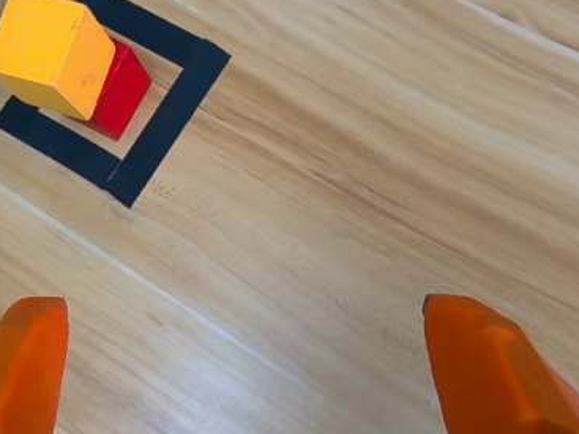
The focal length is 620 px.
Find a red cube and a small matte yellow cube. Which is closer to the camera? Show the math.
Red cube: pixel (125, 87), depth ≈ 32.4 cm
Small matte yellow cube: pixel (49, 52), depth ≈ 27.2 cm
Compare the depths: 27.2 < 32.4
Closer: small matte yellow cube
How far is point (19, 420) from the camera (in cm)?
11.1
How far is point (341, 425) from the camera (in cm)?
30.8
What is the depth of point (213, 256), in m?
0.33
